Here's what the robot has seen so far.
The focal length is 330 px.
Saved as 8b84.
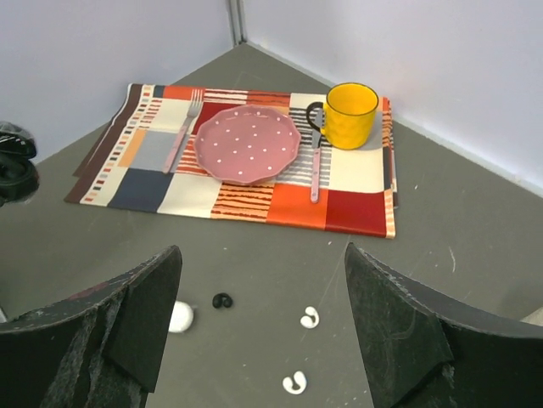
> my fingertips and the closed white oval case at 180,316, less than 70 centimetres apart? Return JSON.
{"estimate": true}
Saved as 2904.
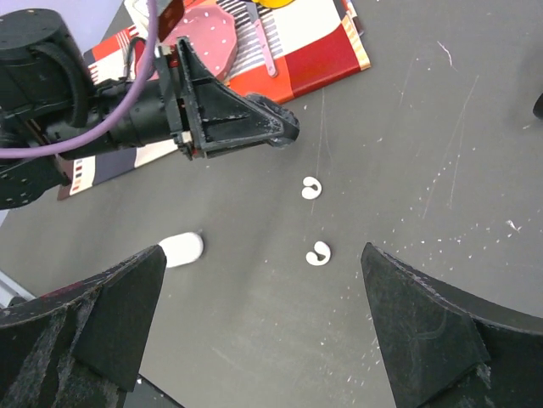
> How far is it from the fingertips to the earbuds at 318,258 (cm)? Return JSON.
{"estimate_cm": 23.8}
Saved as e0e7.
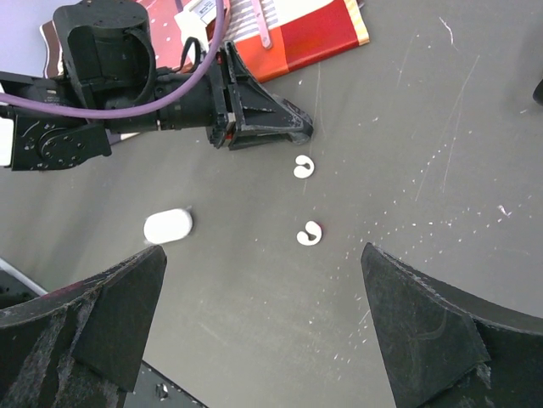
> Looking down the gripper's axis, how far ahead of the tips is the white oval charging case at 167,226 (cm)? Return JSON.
{"estimate_cm": 17.1}
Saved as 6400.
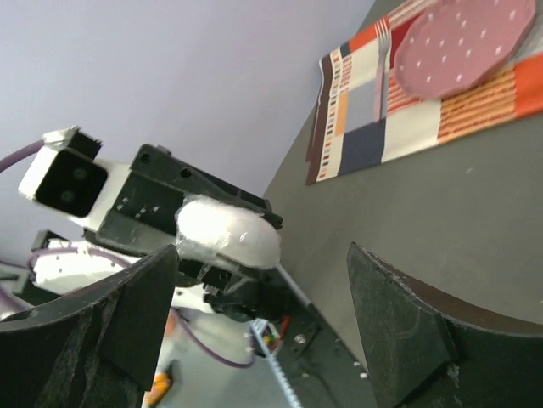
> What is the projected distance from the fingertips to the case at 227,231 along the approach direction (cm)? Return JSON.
{"estimate_cm": 1.2}
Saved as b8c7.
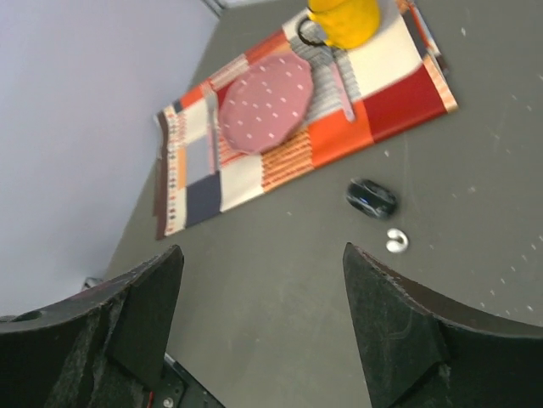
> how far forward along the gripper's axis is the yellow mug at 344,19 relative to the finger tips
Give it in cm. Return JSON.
{"estimate_cm": 42.5}
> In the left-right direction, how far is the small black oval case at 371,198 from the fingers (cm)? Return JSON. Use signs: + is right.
{"right_cm": 12.6}
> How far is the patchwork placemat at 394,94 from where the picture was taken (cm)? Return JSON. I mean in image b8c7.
{"estimate_cm": 45.1}
